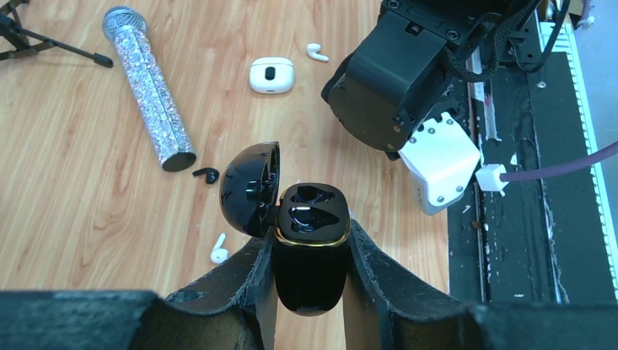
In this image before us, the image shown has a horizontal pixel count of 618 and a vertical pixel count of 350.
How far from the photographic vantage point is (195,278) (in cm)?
36.9

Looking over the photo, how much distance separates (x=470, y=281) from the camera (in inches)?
14.18

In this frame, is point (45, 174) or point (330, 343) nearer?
point (330, 343)

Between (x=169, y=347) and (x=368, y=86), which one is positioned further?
(x=368, y=86)

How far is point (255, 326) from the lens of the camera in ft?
0.26

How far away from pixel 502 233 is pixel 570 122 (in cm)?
16.0

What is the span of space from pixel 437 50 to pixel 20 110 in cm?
50.4

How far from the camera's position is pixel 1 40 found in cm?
49.7

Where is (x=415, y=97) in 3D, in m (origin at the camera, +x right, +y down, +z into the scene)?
(0.060, -0.044, 0.207)

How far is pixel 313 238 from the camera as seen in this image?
105 mm

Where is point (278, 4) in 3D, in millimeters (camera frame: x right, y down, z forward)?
(-41, -233, 502)

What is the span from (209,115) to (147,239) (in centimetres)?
15.9

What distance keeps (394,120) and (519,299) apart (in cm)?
25.8

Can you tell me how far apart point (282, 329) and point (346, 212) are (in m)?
0.27

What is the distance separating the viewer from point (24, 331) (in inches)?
1.27

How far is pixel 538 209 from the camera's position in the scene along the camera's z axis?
0.38 metres

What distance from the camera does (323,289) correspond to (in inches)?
4.47

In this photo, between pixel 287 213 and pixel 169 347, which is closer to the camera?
pixel 169 347

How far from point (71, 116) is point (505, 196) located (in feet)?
1.69

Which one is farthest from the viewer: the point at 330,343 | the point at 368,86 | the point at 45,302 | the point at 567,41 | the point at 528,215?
the point at 567,41

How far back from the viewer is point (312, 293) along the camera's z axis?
0.11 m

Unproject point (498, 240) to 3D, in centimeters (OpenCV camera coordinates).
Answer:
(19.4, 6.7, 36.6)

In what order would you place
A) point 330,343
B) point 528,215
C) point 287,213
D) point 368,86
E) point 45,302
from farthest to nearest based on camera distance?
point 528,215
point 330,343
point 368,86
point 287,213
point 45,302
